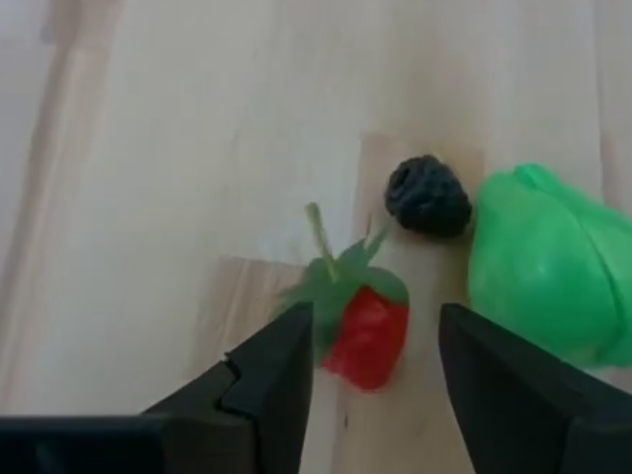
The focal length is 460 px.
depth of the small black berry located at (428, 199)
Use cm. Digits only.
15.4
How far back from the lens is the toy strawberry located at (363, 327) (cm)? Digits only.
14.0
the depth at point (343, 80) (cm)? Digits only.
19.6
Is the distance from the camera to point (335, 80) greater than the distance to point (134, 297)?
yes
